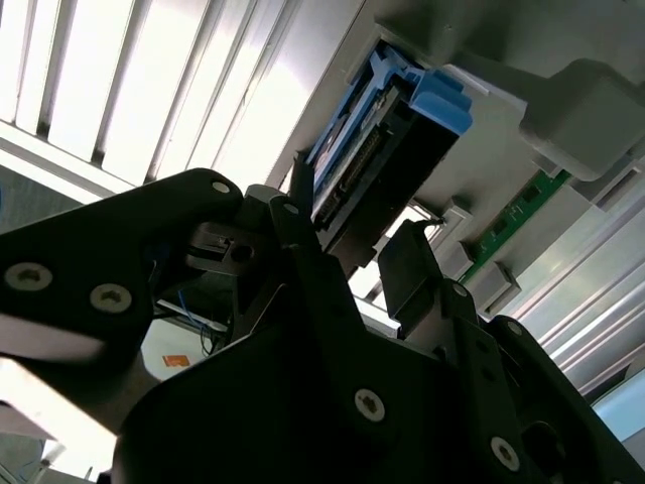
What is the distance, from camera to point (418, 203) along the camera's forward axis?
11.21 inches

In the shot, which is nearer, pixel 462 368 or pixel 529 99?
pixel 462 368

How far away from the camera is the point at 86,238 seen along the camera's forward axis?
0.073m

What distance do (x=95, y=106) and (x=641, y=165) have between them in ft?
1.161

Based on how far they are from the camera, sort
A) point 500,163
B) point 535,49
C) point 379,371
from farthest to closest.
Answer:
point 500,163 → point 535,49 → point 379,371

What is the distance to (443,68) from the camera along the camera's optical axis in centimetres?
24.0

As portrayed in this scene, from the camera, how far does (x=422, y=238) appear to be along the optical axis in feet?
0.471

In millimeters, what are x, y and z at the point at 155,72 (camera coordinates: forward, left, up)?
(257, 107, 109)

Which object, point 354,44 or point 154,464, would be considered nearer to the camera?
point 154,464

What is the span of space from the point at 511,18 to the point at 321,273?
0.718 ft

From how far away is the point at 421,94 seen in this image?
10.2 centimetres

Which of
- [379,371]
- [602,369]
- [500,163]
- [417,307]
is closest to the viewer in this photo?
[379,371]

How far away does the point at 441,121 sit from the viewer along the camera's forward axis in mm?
105

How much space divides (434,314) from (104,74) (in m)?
0.262

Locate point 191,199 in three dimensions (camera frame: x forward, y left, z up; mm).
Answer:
(96, 31, 10)

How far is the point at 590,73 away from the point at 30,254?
0.144 meters

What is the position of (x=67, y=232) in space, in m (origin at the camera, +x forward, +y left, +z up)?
(0.073, 0.047, 0.001)

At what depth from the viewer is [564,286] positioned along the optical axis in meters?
0.324

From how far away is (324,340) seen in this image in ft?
0.234

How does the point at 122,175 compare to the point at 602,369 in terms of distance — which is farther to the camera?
the point at 602,369

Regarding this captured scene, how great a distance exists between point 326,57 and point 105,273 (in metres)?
0.217

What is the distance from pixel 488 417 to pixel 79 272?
76 millimetres

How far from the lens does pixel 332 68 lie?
245 millimetres
